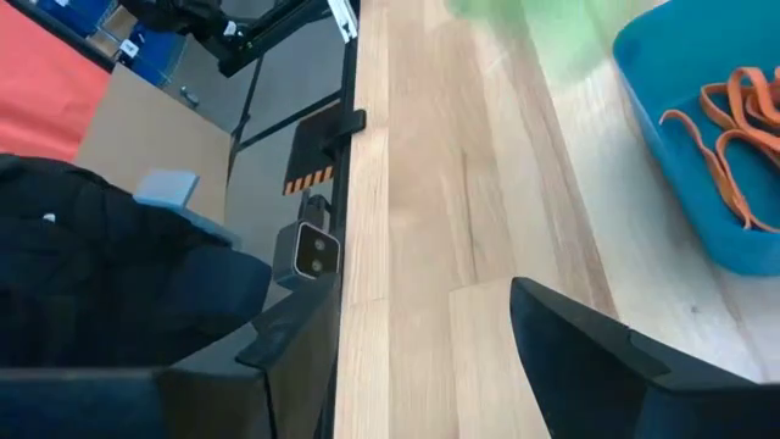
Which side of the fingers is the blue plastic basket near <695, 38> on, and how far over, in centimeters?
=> Right 14.5 centimeters.
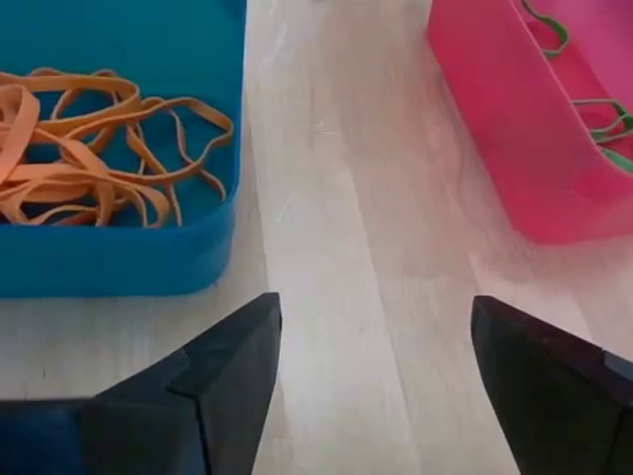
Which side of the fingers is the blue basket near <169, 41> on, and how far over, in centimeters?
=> Left 8.8 centimeters.
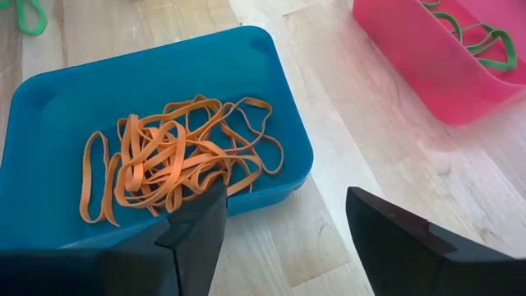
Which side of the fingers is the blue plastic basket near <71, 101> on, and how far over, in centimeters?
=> Left 16.4 centimeters.
